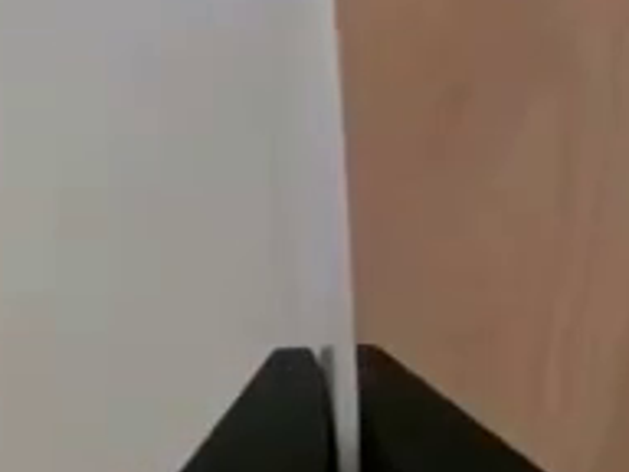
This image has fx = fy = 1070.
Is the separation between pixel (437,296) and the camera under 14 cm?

no

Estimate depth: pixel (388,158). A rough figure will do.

approximately 28 cm

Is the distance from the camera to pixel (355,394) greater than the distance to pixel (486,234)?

no

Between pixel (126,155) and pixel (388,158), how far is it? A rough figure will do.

approximately 8 cm

